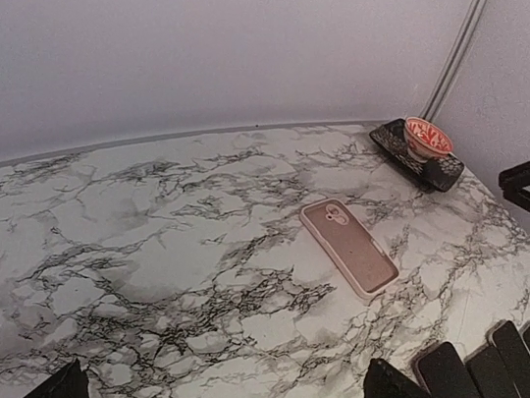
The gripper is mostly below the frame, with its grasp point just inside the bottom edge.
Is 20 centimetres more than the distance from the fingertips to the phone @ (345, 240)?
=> no
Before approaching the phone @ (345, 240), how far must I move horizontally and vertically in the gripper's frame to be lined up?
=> 16.3 centimetres to the right, then 12.0 centimetres down
